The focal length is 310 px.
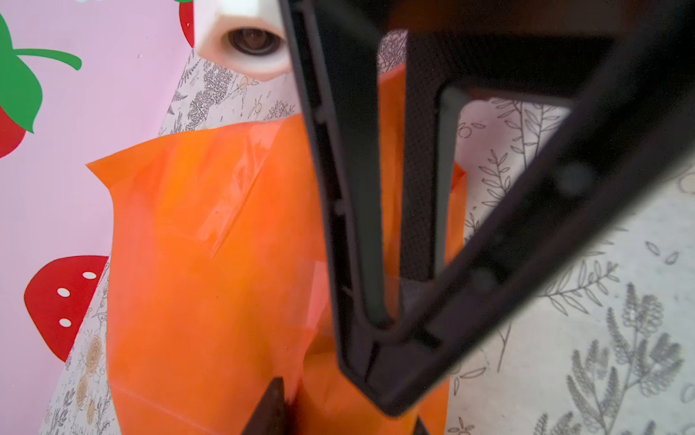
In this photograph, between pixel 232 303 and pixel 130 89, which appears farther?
pixel 130 89

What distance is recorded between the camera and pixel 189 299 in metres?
0.12

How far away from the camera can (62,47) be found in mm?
306

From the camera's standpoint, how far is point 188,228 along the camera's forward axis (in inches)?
5.13

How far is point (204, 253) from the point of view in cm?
12.2

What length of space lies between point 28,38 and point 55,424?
403mm

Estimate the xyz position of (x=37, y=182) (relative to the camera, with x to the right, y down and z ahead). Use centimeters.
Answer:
(-32.8, -3.5, 31.8)

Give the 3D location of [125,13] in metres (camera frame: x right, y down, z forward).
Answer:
(-0.247, -0.212, 0.335)

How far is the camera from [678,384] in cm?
10.1

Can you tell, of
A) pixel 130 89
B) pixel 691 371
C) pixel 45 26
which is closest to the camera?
pixel 691 371

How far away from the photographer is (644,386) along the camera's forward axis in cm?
10.5

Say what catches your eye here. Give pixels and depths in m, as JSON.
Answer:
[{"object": "paper", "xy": [204, 261], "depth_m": 0.121}]

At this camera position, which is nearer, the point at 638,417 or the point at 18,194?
the point at 638,417

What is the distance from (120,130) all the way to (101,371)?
9.97 inches

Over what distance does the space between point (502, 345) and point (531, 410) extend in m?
0.02

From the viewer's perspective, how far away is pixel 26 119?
30.0 cm

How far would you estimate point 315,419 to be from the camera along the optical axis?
83 mm

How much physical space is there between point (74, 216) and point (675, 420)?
49.1cm
